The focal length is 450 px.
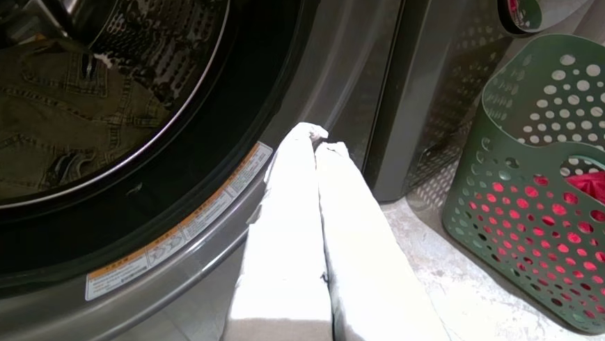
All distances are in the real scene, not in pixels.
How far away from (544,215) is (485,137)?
0.134 metres

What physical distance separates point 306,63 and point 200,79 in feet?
0.405

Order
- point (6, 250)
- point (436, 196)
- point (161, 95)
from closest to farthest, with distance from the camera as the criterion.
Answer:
point (6, 250) → point (161, 95) → point (436, 196)

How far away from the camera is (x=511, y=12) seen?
62.0cm

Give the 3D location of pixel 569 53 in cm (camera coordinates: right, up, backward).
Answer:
(41.9, 18.4, -74.1)

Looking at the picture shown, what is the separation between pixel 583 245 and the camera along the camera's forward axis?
24.37 inches

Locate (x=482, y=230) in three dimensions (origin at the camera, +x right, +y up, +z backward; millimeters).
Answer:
(291, -99, -761)

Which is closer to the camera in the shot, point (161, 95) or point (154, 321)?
point (154, 321)

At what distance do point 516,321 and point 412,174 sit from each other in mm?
294

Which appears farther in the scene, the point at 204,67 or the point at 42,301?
the point at 204,67

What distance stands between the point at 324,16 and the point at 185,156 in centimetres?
20.0

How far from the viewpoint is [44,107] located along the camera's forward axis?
53.0cm

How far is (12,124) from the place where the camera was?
0.506 metres

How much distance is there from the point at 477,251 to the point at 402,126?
10.71 inches

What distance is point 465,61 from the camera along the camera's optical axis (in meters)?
0.663

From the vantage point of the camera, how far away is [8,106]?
0.507 m

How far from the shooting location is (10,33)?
0.679 m

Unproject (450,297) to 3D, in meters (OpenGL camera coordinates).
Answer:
(0.248, -0.215, -0.779)

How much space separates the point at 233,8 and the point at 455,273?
23.31 inches

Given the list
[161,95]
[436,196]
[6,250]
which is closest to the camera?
[6,250]

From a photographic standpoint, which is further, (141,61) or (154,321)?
(141,61)

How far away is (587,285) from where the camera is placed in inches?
26.01

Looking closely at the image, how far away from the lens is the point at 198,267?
0.478 m
